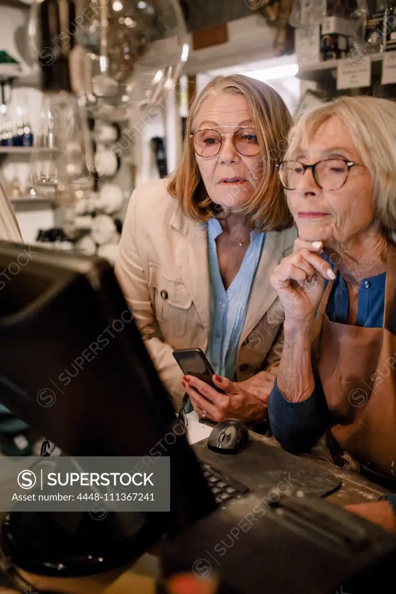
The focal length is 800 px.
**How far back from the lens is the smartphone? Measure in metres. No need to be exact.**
1.4

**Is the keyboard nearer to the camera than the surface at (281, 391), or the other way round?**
keyboard

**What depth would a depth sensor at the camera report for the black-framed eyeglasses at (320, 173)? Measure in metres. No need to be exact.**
1.3

